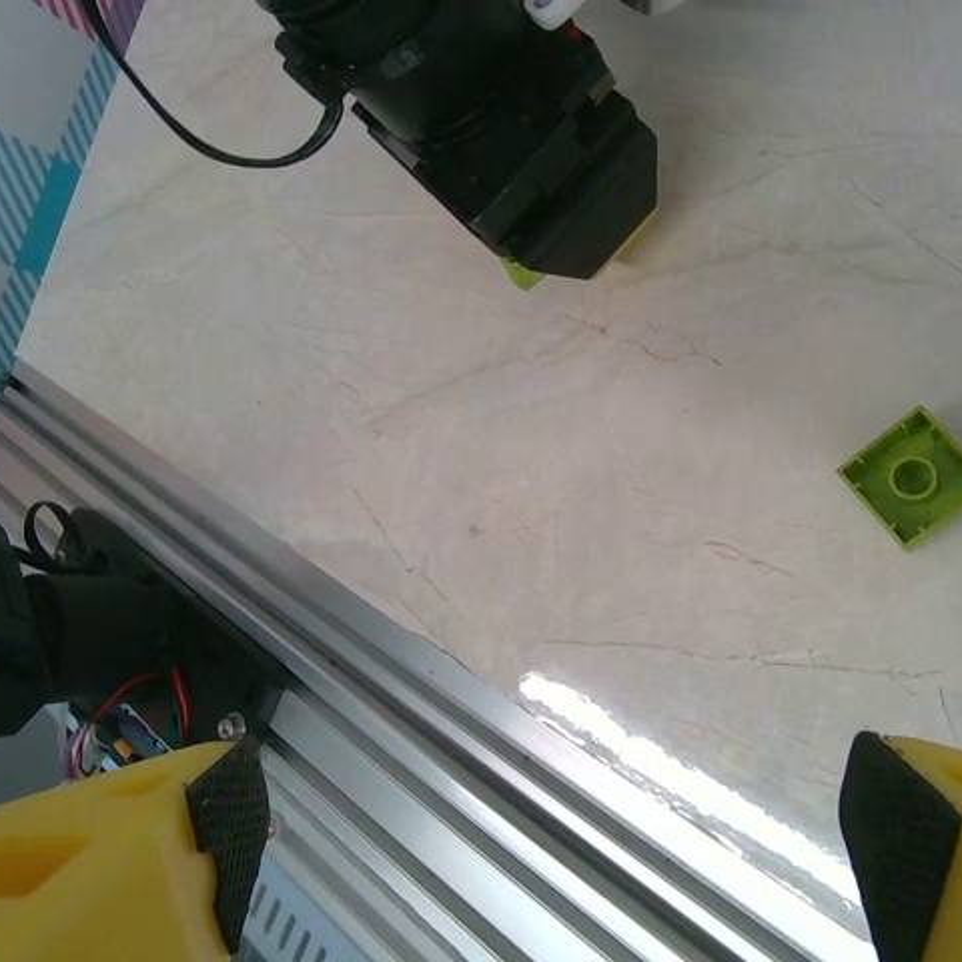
In the camera's view, shifting the gripper which way, left or right, would widen the sideways gap to the small square green brick at (914, 475)?
=> left
If the arm swaps the places of the small square green brick at (914, 475) and the metal rail at (411, 744), which way does the small square green brick at (914, 475) travel in the image, left or right?
=> left
